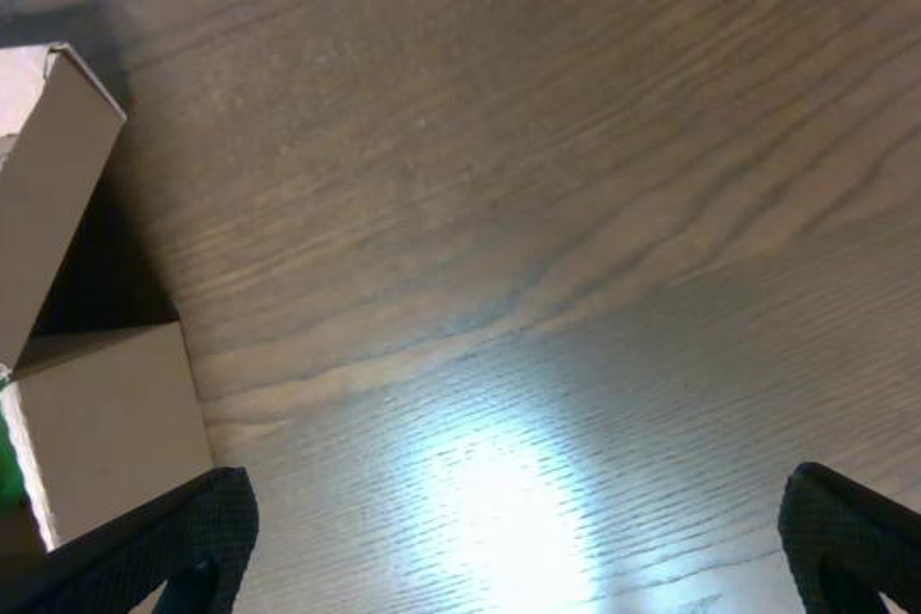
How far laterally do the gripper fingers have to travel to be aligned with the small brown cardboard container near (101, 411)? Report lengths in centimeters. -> It's 17.7 cm left.
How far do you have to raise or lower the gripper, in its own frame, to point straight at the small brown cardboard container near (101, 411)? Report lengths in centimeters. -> You'd move 6.8 cm down.
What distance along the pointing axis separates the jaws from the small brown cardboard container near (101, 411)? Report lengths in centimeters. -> The small brown cardboard container near (101, 411): 12.0 cm.
